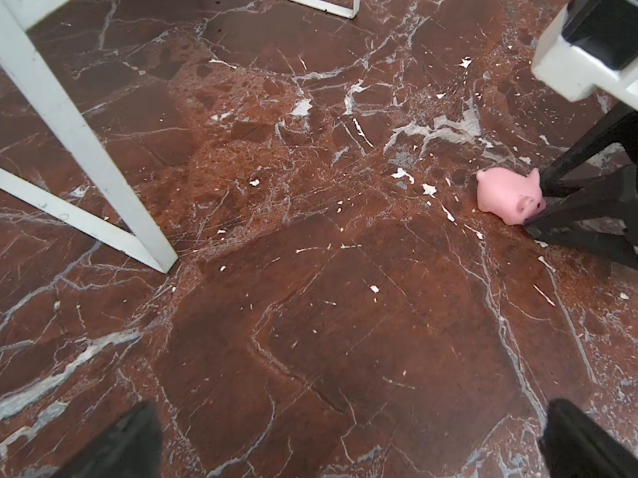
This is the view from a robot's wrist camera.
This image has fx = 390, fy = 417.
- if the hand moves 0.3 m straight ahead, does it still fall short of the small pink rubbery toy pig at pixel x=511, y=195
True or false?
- False
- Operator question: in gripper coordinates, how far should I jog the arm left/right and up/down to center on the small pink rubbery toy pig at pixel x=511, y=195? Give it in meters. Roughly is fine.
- Move 0.11 m to the right and 0.03 m down.
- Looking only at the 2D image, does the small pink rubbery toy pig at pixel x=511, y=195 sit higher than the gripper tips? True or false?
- True.
